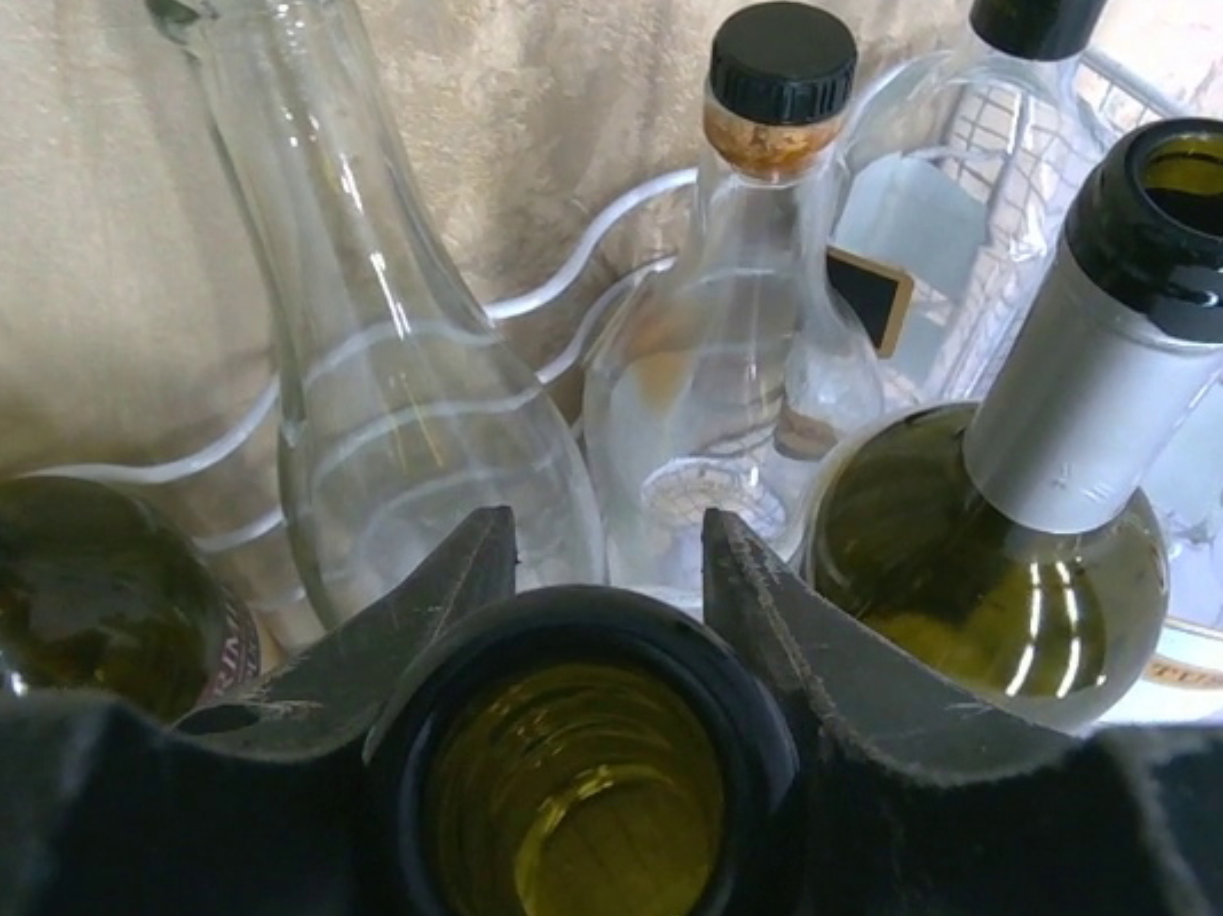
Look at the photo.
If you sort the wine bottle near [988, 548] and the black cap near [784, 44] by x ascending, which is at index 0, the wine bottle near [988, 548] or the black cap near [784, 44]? the black cap
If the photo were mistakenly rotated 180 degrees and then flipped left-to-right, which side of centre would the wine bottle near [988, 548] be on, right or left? right
